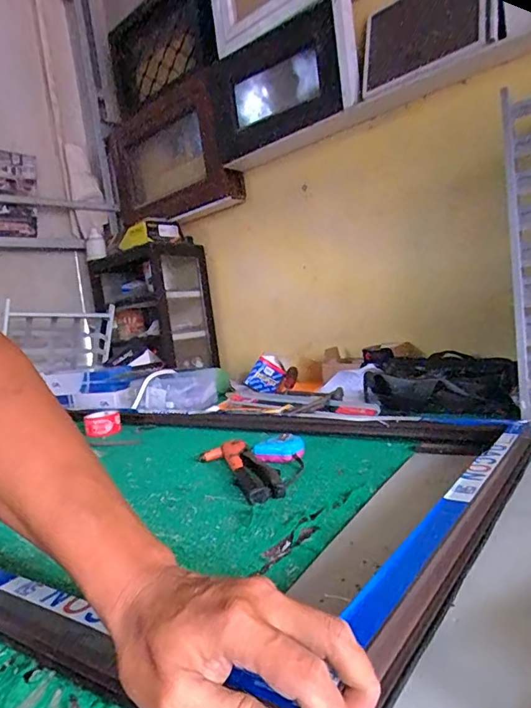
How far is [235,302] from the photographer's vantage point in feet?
5.270

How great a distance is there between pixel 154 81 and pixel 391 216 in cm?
104.2

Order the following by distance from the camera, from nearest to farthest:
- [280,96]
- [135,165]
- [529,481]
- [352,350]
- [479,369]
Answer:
1. [529,481]
2. [479,369]
3. [280,96]
4. [352,350]
5. [135,165]

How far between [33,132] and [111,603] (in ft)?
5.937

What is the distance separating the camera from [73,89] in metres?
1.724

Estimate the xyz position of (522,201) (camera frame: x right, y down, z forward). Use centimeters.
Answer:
(45.5, -27.0, 83.6)

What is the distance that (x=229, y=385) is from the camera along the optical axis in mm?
1382

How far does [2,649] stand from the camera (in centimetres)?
37.6

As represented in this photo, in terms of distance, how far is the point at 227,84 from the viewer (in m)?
1.374

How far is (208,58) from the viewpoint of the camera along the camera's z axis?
1.456 m

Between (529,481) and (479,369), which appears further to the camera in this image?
(479,369)

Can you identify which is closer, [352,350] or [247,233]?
[352,350]

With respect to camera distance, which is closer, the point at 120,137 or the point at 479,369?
the point at 479,369

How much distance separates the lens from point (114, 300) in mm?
1662

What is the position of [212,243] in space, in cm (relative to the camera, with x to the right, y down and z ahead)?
(-17.8, -37.5, 160.3)

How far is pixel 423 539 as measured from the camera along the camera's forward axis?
405 mm

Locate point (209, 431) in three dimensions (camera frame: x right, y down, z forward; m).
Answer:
(-0.121, 0.166, 1.015)

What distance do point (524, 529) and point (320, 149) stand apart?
3.160ft

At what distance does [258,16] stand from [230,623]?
4.799 ft

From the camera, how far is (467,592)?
0.381m

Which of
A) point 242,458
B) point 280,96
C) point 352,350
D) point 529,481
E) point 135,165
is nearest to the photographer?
point 529,481

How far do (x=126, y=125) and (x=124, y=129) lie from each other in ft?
0.058

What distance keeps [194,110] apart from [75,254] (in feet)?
2.088
